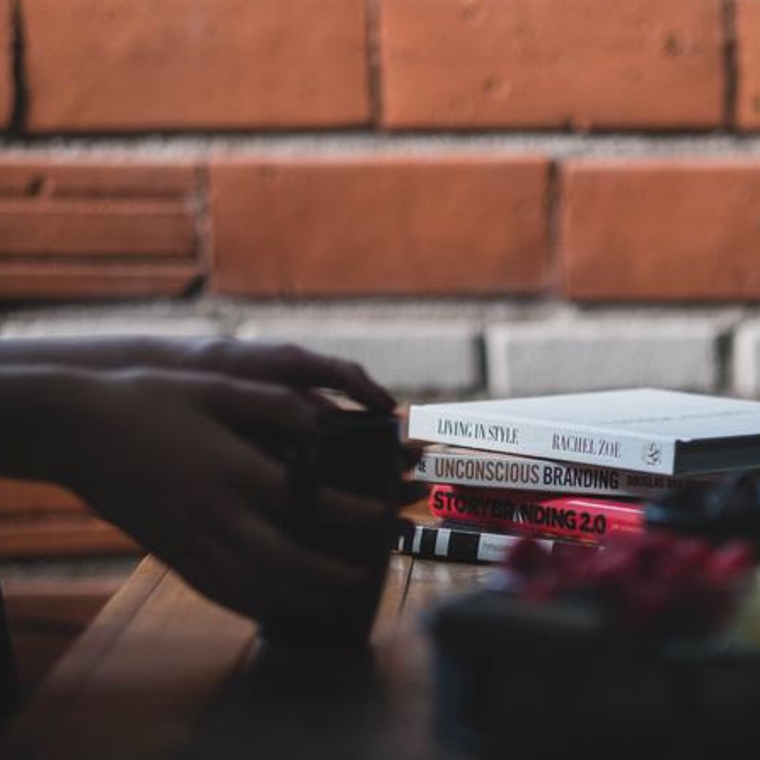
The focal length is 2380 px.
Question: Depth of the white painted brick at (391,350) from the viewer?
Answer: 1.68 metres.

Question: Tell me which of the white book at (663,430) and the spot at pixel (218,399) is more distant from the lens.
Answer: The white book at (663,430).

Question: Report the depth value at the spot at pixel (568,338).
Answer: 1.68 metres.

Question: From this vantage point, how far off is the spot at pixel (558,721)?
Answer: 0.93 metres.

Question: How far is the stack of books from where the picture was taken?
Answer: 1.21 metres.

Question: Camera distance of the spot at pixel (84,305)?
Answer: 1.68 metres.

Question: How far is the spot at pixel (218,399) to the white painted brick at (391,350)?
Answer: 0.64 metres.

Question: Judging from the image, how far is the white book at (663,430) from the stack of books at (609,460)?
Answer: 0.03 metres.

